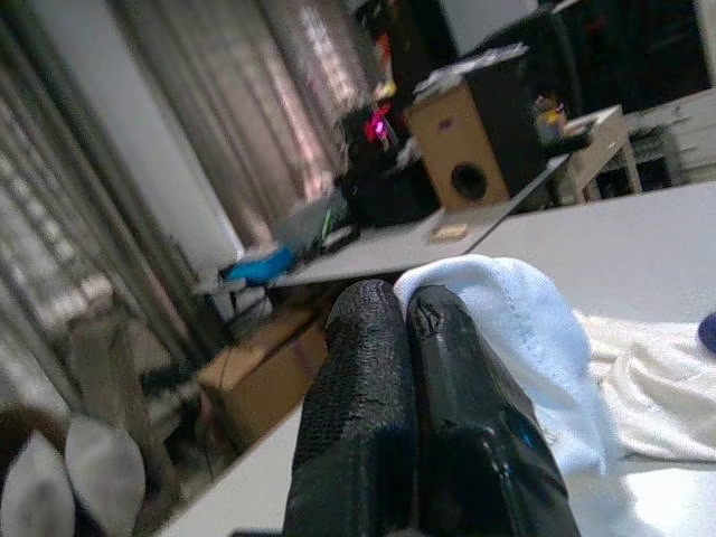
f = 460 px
How much distance separates the camera from the point at (530, 184)?
=> ~47.9 inches.
Q: distance between the point at (571, 172) and the point at (593, 314)?
=> ~35.9 inches.
From the camera's viewpoint, is the point at (461, 337) closer in than the point at (510, 186)? (yes/no)
=> Yes.
How far does the camera sit from the point at (571, 172)?
=> ~53.3 inches.
please estimate depth for the point at (555, 120)
=> ~55.2 inches.
What distance separates the point at (502, 316) from the camera?
=> ~4.4 inches.
